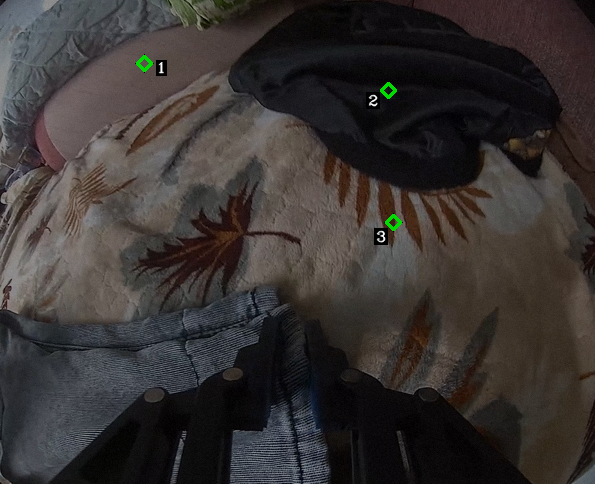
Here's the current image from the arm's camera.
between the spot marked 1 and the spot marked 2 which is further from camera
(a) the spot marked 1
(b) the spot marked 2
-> a
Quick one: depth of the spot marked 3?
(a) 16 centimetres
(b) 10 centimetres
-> a
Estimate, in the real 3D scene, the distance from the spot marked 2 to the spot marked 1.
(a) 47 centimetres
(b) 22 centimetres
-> a
